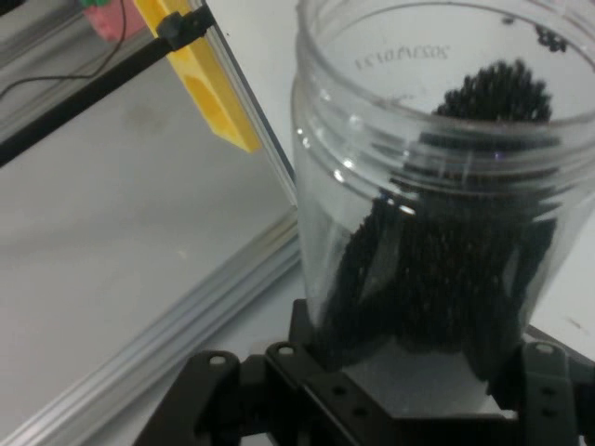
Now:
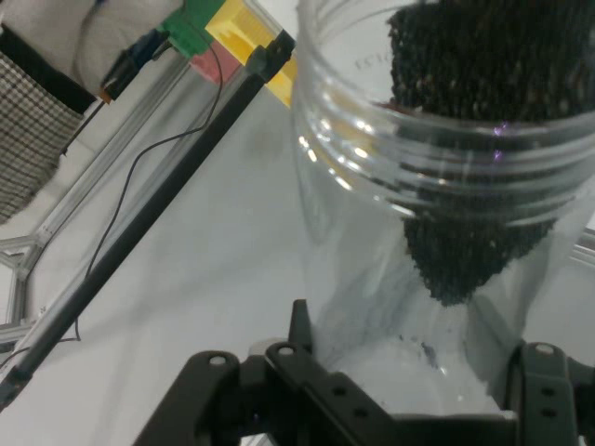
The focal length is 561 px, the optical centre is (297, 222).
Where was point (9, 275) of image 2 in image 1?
out of view
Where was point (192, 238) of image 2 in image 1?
[42, 192]
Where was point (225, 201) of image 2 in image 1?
[89, 162]
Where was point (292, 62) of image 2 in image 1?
[204, 40]
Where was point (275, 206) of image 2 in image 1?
[143, 182]
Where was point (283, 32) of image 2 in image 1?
[204, 6]
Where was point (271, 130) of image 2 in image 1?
[158, 105]
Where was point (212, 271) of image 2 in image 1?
[56, 232]
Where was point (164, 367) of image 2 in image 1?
out of view
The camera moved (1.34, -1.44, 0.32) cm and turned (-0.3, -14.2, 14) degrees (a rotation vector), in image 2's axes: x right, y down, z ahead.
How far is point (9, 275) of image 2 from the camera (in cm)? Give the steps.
Match in image 1: out of view, so can't triangulate
Estimated depth: about 283.4 cm
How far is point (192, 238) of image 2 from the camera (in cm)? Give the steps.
Match in image 1: (42, 192)
Lens distortion: small
With the camera's turn undone = (42, 192) rotated by (0.3, 14.2, -14) degrees = (194, 233)
Shift in y = 233 - 238 = -5 px, too small to triangulate
Estimated depth: about 158.6 cm
